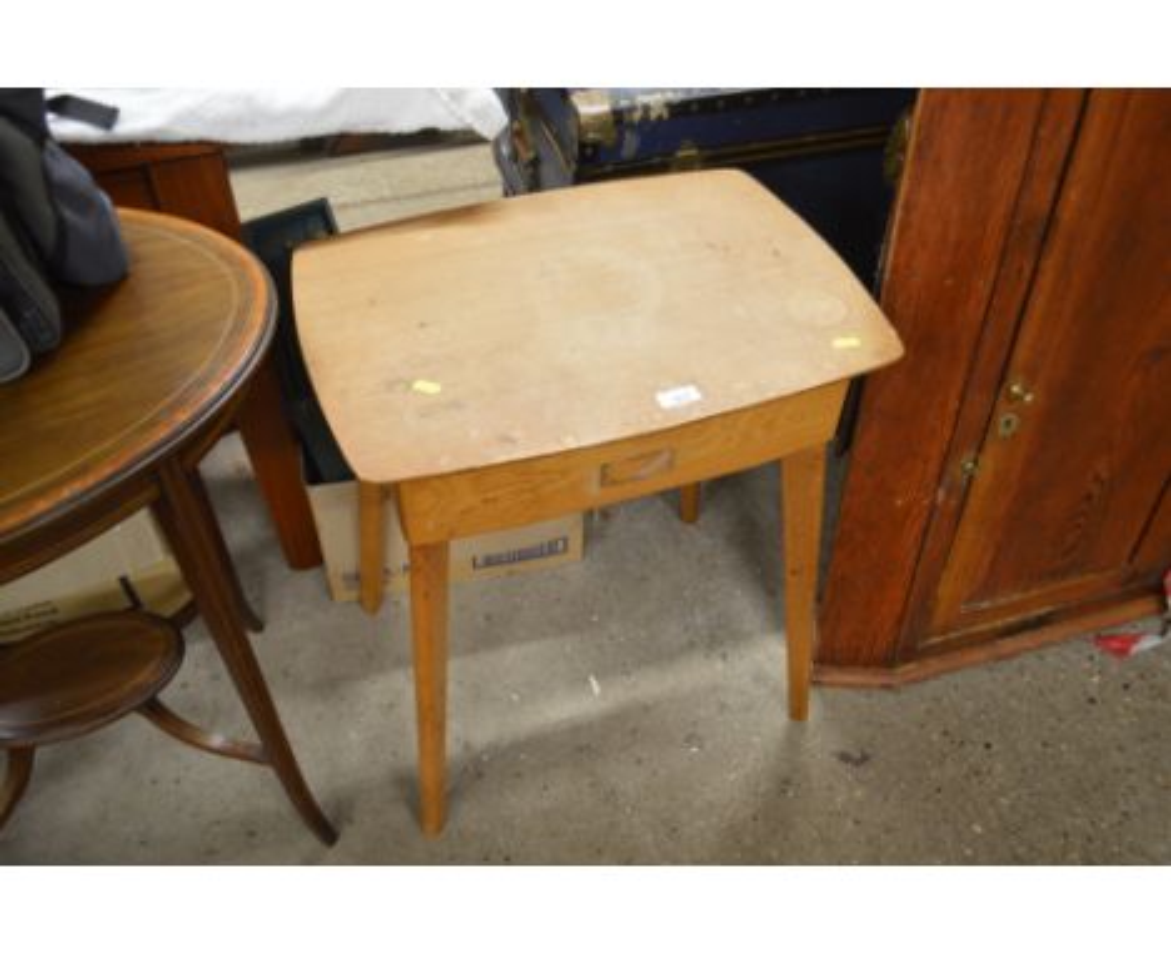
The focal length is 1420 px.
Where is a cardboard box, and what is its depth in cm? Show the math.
Location: (461, 551)
Edge pixels: (319, 536), (579, 554)
Apparent size = √((579 - 319)² + (554 - 536)²) = 261 px
Real size ≈ 39.3 cm
Depth = focal length · real size / apparent size = 1420 · 39.3 / 261 = 213.8 cm
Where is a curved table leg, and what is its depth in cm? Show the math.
Location: (226, 629)
Edge pixels: (166, 464), (321, 839)
Apparent size = √((321 - 166)² + (839 - 464)²) = 406 px
Real size ≈ 42.9 cm
Depth = focal length · real size / apparent size = 1420 · 42.9 / 406 = 150.0 cm
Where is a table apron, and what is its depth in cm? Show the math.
Location: (614, 466)
Edge pixels: (404, 521), (839, 411)
Apparent size = √((839 - 404)² + (521 - 411)²) = 449 px
Real size ≈ 46.9 cm
Depth = focal length · real size / apparent size = 1420 · 46.9 / 449 = 148.3 cm
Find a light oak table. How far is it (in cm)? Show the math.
Location: (579, 376)
Edge pixels: (339, 431), (874, 311)
Apparent size = √((874 - 339)² + (431 - 311)²) = 548 px
Real size ≈ 58.8 cm
Depth = focal length · real size / apparent size = 1420 · 58.8 / 548 = 152.4 cm
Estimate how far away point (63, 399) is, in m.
1.37
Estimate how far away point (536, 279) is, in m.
1.61
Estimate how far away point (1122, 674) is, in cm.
203.5
